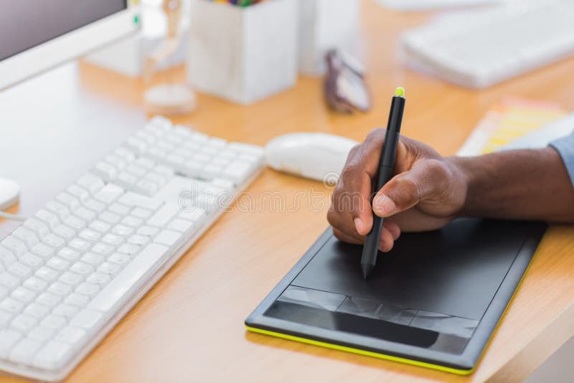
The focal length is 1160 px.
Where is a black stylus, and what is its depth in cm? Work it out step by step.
Position in the image: (384, 179)
Endpoints: (365, 278), (401, 87)
Span in pixels = √((401 − 365)² + (278 − 87)²) = 194 px
True span ≈ 16.3 cm
Distance = focal length × true span / span in pixels = 1160 × 16.3 / 194 = 97.5 cm
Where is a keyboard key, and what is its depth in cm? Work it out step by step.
Position in the image: (128, 277)
Endpoints: (94, 309), (163, 246)
Span in pixels = √((163 − 94)² + (309 − 246)²) = 93 px
True span ≈ 7.6 cm
Distance = focal length × true span / span in pixels = 1160 × 7.6 / 93 = 94.8 cm
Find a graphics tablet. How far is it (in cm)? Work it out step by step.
Position in the image: (405, 293)
Endpoints: (245, 323), (525, 270)
Span in pixels = √((525 − 245)² + (323 − 270)²) = 285 px
True span ≈ 23.0 cm
Distance = focal length × true span / span in pixels = 1160 × 23.0 / 285 = 93.6 cm
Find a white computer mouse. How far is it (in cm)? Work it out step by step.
Position in the image: (309, 155)
Endpoints: (265, 152), (346, 155)
Span in pixels = √((346 − 265)² + (155 − 152)²) = 81 px
True span ≈ 8.0 cm
Distance = focal length × true span / span in pixels = 1160 × 8.0 / 81 = 114.6 cm
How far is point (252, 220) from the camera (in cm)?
106.8
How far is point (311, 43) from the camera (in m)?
1.400
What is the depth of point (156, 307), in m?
0.941
